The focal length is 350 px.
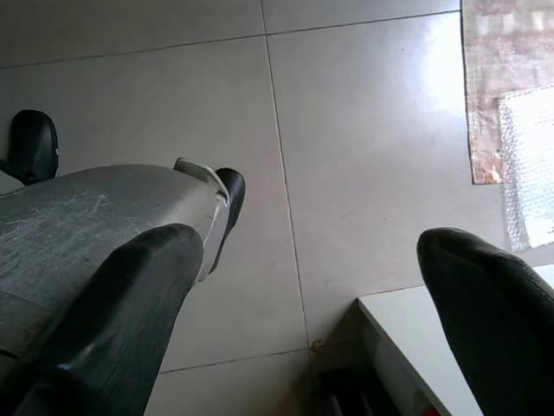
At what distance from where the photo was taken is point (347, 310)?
697mm

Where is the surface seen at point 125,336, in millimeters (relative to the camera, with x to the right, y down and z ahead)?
(-26, 23, 60)

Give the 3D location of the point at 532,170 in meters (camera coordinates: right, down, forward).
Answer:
(0.495, -0.066, 0.674)

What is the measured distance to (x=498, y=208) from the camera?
2.237ft

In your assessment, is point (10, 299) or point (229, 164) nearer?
point (10, 299)

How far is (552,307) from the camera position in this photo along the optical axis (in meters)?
0.06

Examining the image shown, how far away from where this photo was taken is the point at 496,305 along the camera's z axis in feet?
0.22

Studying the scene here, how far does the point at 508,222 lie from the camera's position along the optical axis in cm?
68.5

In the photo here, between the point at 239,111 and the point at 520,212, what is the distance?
0.58 m

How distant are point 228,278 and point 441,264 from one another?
2.028 ft

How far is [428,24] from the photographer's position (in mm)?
635

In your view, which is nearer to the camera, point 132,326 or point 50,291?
point 132,326

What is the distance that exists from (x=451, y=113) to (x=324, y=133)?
245mm

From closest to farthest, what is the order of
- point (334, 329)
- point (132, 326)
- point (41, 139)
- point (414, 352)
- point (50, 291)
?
point (132, 326)
point (50, 291)
point (414, 352)
point (41, 139)
point (334, 329)

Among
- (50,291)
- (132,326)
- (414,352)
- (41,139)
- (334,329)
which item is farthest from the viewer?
(334,329)

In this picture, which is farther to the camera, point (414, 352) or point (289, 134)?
point (289, 134)

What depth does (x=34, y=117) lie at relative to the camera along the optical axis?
1.998ft

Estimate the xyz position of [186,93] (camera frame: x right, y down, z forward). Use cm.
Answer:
(-16.3, -19.9, 62.7)

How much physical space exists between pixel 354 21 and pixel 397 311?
1.720 ft

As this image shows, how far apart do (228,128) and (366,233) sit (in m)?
0.33

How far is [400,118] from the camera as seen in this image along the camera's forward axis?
0.65 metres

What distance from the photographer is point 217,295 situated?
681 millimetres

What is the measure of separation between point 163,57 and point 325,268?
1.607ft
